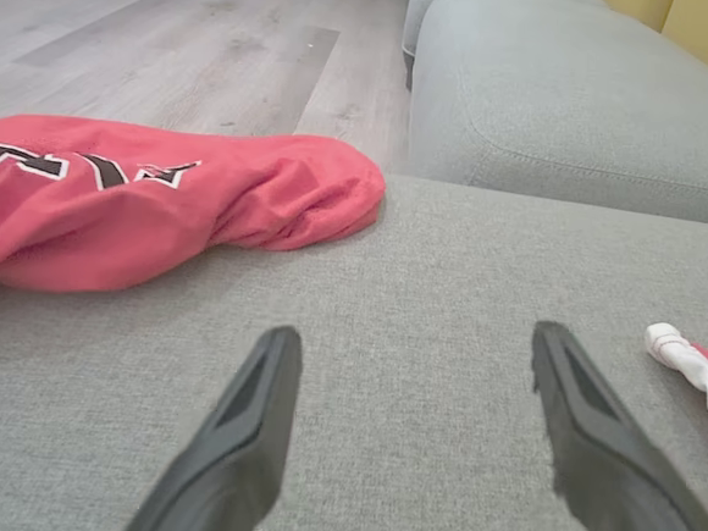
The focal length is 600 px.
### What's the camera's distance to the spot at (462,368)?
10.1 inches.

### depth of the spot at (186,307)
10.8 inches.

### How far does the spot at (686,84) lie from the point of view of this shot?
34.4 inches.

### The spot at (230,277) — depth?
11.6 inches.

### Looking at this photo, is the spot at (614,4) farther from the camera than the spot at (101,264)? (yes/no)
Yes.

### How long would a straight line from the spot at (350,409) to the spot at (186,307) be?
3.6 inches.

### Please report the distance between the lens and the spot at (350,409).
9.1 inches.

